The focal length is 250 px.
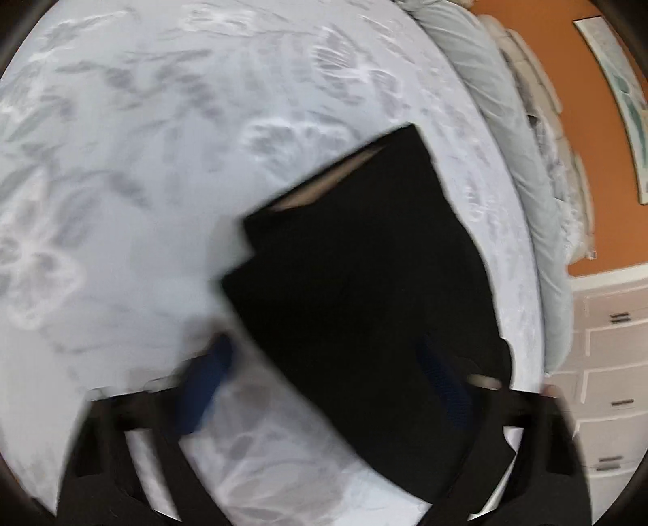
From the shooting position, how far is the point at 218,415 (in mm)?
97

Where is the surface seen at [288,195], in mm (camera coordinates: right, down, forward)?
(-19, -38, 135)

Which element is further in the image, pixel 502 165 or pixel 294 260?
pixel 502 165

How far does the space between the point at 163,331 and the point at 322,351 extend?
0.269 feet

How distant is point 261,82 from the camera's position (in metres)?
0.134

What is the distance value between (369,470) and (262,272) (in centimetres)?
17.2

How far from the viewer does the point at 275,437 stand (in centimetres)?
11.0

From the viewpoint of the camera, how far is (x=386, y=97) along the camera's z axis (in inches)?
8.57

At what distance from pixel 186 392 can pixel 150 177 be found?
97mm

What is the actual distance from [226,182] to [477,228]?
32.0cm

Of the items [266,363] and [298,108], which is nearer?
[266,363]

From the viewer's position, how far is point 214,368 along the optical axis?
0.089 metres

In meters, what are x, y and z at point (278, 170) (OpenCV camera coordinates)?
(-0.025, -0.053, 0.135)

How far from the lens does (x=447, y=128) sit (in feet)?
1.001

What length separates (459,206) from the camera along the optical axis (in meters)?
0.271

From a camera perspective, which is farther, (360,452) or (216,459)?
(360,452)

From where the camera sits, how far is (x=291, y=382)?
0.398ft

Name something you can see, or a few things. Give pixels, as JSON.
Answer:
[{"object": "pants", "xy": [364, 263]}]
